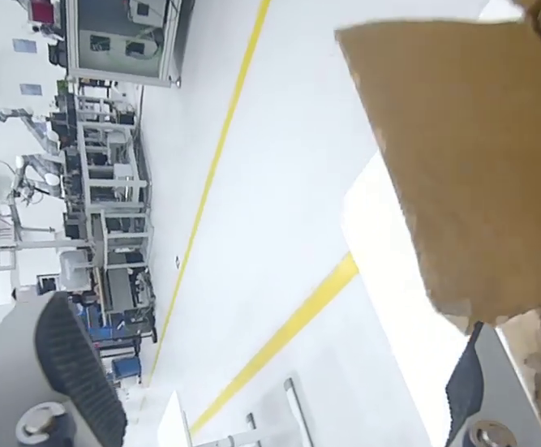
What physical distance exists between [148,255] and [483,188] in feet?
16.484

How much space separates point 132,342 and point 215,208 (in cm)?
360.5

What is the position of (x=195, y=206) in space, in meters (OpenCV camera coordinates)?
(-0.597, -0.131, 3.204)

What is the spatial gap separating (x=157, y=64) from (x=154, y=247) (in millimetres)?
2080

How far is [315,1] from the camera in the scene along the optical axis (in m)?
1.765

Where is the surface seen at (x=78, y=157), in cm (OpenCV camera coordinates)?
(-226.7, -76.8, 477.5)

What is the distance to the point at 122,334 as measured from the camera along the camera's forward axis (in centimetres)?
507.5

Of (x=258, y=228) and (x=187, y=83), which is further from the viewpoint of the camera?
(x=187, y=83)

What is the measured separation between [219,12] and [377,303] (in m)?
2.552

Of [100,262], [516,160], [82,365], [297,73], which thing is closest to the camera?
[82,365]

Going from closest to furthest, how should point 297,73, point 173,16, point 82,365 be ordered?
point 82,365 < point 297,73 < point 173,16

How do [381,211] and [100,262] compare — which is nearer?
[381,211]

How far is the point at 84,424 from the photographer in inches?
3.14

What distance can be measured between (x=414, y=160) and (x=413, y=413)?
53.05 inches

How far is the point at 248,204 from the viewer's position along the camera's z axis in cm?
237.2

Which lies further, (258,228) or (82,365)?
(258,228)

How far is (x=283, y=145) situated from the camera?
201.4 cm

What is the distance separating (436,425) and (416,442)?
97.3 cm

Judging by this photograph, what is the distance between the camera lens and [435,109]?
19.4 cm

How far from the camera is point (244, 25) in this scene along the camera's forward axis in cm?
234.4

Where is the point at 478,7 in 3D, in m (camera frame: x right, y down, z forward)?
(0.547, -0.564, 1.105)

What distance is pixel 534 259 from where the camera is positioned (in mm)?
169

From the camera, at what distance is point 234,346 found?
2647mm
